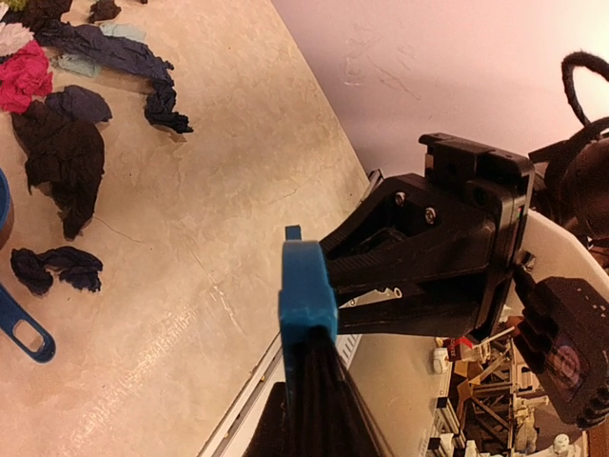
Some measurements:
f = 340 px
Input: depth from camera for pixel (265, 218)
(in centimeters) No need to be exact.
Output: Roughly 38 centimeters.
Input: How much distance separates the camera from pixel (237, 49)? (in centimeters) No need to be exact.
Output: Roughly 41 centimeters.
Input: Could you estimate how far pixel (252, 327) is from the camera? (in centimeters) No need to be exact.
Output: Roughly 32 centimeters.
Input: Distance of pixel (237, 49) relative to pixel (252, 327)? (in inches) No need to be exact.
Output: Roughly 14 inches.
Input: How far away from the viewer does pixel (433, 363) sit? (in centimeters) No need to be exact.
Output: Roughly 71 centimeters.
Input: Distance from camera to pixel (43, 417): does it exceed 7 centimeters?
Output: Yes.
